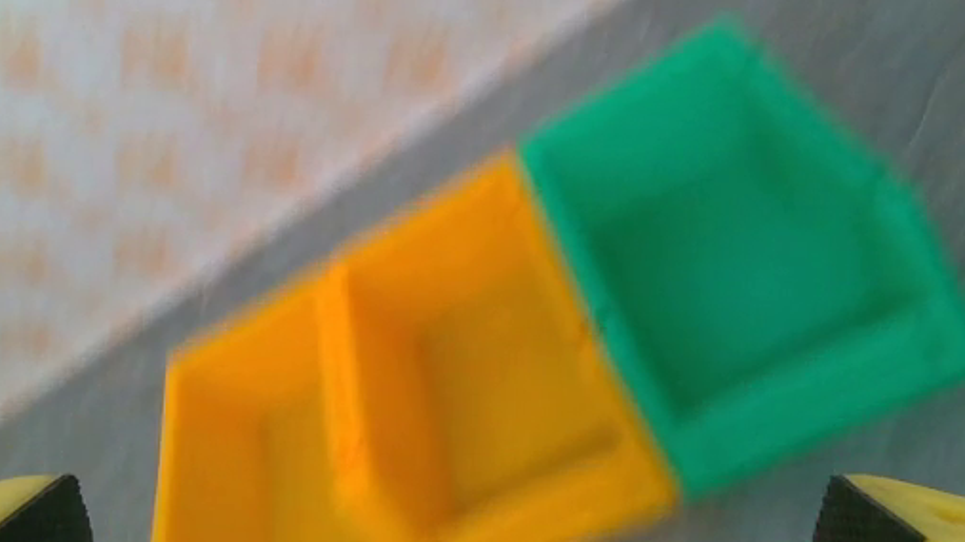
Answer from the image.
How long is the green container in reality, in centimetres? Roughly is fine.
around 18 centimetres
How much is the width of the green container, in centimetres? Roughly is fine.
around 12 centimetres
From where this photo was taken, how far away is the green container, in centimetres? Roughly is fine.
around 34 centimetres
